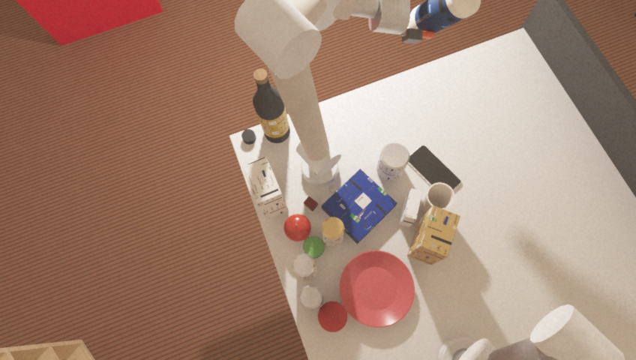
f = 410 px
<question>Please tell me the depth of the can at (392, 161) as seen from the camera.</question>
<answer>Its depth is about 104.6 cm.</answer>
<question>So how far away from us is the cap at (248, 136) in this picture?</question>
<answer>Roughly 117.5 cm from the viewpoint.</answer>
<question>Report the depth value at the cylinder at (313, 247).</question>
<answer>That's 107.3 cm.</answer>
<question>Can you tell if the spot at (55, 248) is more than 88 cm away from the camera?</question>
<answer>yep</answer>
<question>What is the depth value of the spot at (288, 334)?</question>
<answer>I'd say 166.8 cm.</answer>
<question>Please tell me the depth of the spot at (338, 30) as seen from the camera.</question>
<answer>About 210.4 cm.</answer>
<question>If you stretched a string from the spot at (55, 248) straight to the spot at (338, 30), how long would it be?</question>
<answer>They're about 166.3 cm apart.</answer>
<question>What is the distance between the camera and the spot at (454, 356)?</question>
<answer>95.7 cm, roughly.</answer>
